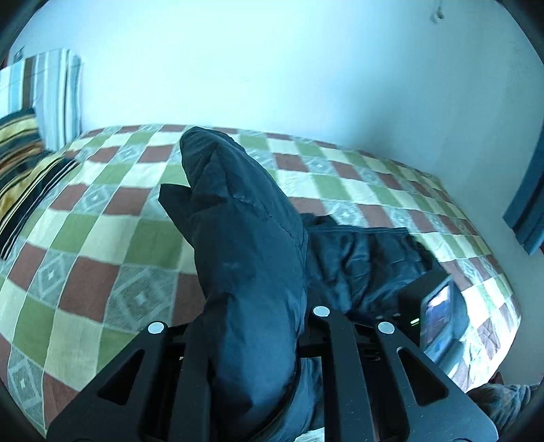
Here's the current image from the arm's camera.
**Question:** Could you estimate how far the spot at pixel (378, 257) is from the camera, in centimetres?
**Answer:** 32.6 cm

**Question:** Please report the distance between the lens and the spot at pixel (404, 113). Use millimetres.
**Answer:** 752 mm

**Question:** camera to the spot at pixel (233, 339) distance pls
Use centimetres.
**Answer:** 6.1 cm

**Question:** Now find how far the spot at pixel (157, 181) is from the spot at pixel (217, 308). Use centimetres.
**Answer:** 45.6 cm

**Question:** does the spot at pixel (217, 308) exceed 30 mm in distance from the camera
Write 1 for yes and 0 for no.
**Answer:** 1

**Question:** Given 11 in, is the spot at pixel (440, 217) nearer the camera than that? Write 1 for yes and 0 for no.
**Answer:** 0

